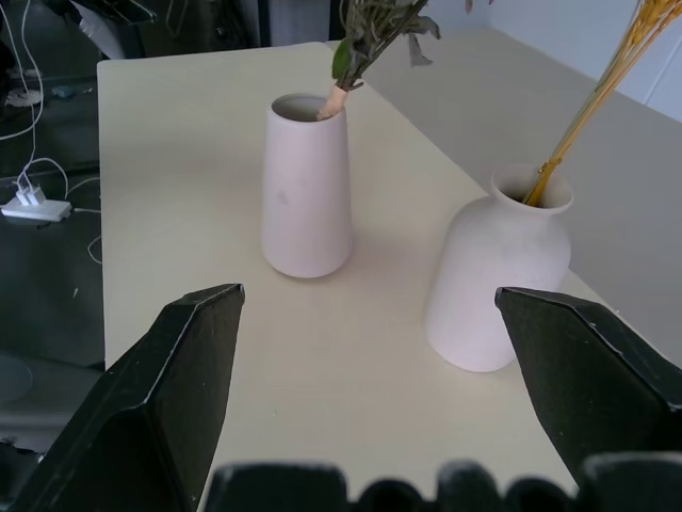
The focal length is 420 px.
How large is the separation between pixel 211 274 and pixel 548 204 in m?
0.257

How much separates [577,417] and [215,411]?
0.067 metres

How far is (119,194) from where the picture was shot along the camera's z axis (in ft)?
1.411

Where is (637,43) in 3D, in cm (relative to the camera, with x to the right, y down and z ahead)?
(13.4, -9.3, 18.4)

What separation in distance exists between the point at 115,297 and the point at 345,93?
238mm

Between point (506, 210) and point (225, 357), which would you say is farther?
point (506, 210)

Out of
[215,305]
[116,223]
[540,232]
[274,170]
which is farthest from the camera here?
[116,223]

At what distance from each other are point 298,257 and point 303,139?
96 millimetres

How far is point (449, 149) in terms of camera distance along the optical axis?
1.718 ft

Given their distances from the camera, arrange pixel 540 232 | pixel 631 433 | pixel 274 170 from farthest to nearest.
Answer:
pixel 274 170
pixel 540 232
pixel 631 433

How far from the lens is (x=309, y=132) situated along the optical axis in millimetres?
268

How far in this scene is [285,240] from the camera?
32.2 centimetres

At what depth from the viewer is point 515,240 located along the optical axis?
0.228 metres

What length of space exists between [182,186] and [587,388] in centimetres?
43.4

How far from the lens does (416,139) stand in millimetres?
533

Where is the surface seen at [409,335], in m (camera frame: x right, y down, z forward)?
(0.057, 0.062, 0.321)

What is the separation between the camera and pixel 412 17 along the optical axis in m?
0.210

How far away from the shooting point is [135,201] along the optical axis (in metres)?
0.423

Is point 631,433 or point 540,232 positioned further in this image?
point 540,232

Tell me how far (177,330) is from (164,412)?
0.046ft

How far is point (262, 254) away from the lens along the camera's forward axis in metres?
0.374

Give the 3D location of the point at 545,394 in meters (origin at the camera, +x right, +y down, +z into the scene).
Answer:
(0.042, 0.028, 0.083)

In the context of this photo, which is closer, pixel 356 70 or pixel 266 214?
pixel 356 70
